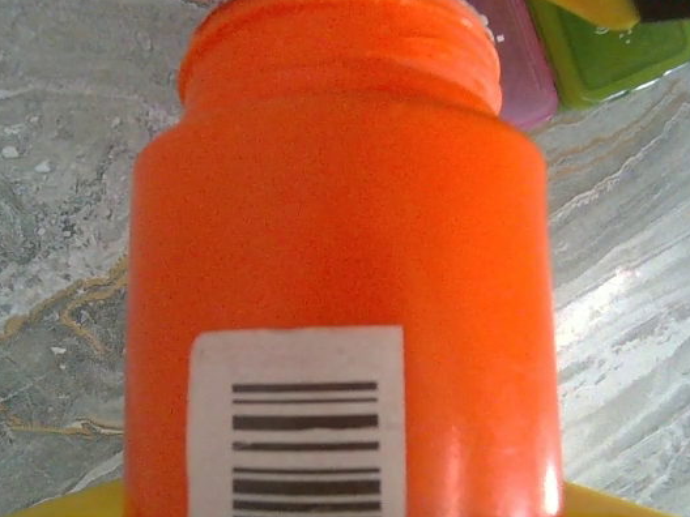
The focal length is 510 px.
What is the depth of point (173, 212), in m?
0.06
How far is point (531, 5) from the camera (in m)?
0.09
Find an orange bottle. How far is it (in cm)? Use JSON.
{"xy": [340, 247], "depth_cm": 5.4}
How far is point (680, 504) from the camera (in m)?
0.13
